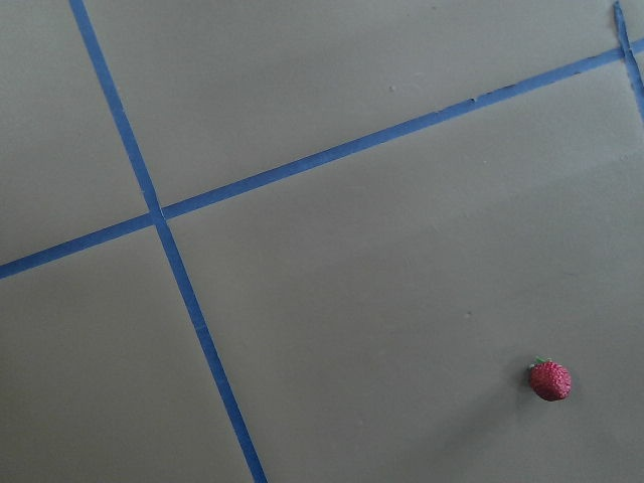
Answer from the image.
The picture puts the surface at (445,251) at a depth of 37.7 centimeters.
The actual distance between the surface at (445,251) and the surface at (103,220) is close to 26.9 centimeters.
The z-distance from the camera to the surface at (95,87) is 35.6 centimeters.
